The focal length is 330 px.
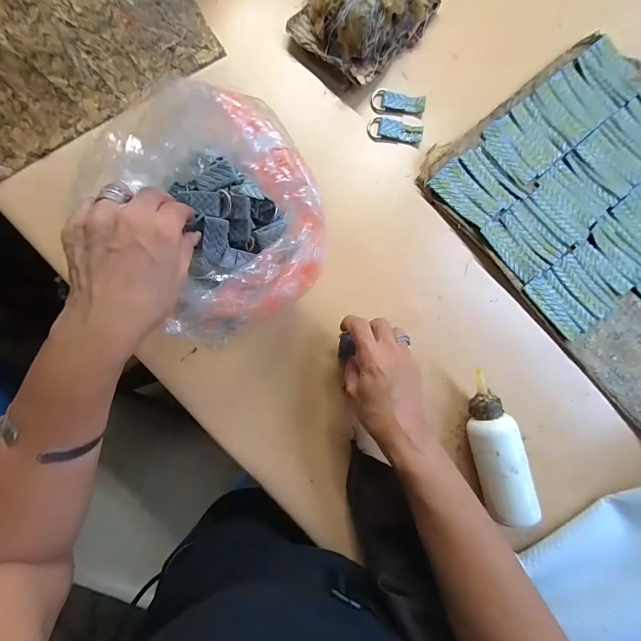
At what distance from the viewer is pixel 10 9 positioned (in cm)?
31.6

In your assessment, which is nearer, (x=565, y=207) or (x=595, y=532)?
(x=595, y=532)

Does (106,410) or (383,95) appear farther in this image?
(383,95)

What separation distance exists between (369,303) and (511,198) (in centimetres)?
19.5

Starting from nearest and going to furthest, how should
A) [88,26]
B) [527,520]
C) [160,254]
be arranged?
1. [160,254]
2. [527,520]
3. [88,26]

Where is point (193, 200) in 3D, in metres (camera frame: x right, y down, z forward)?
(-0.109, -0.103, 0.281)

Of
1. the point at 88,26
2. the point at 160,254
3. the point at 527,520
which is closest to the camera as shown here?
the point at 160,254

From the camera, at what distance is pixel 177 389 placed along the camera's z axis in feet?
1.108

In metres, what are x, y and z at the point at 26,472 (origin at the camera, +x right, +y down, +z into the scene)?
(-0.175, 0.090, 0.195)

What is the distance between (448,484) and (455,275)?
0.212 m

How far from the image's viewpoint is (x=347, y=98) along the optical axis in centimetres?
36.6

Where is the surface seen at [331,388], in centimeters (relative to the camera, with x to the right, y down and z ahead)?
(1.2, 7.2, 34.7)

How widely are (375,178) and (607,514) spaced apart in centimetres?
42.2

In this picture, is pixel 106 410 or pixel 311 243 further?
pixel 311 243

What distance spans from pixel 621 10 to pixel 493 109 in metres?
0.202

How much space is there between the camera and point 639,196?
369 mm

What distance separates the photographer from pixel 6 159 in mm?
344

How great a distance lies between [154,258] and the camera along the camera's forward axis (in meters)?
0.205

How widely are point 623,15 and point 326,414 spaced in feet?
1.901

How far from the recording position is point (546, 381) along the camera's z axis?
0.360 meters

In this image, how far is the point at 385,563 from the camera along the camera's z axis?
0.999ft

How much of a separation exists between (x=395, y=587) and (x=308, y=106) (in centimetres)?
49.5

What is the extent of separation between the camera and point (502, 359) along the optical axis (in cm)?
36.1
